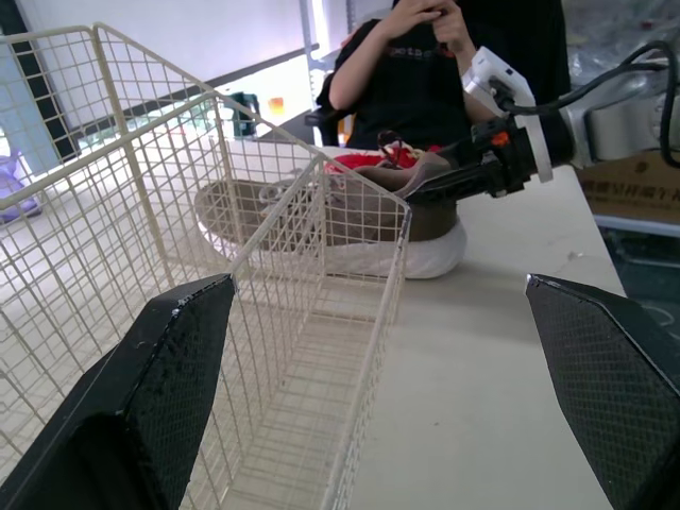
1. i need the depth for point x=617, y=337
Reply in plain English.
Approximately 68mm.
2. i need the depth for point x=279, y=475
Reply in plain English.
Approximately 241mm.
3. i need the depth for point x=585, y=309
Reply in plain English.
Approximately 78mm.
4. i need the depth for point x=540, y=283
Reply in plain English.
Approximately 97mm.
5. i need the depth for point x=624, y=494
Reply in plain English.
Approximately 67mm.
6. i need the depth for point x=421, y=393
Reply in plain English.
Approximately 285mm.
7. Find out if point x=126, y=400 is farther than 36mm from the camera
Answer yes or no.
Yes
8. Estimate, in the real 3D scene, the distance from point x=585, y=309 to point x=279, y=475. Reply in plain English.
218mm or so.
